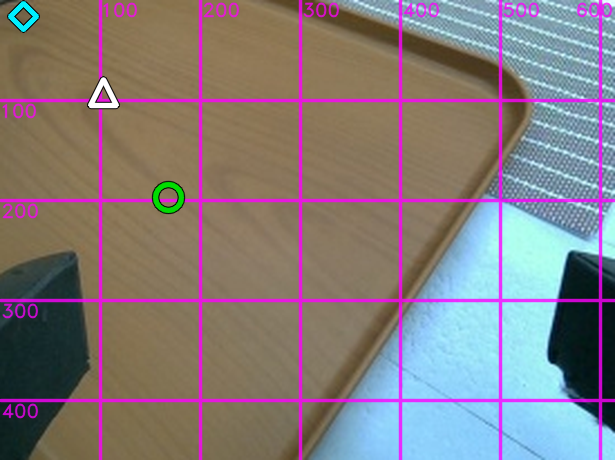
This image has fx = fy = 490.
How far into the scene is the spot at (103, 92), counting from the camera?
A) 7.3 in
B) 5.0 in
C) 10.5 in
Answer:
C) 10.5 in
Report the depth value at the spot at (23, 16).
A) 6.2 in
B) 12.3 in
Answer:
B) 12.3 in
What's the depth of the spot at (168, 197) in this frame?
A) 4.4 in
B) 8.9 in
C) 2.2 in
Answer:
B) 8.9 in
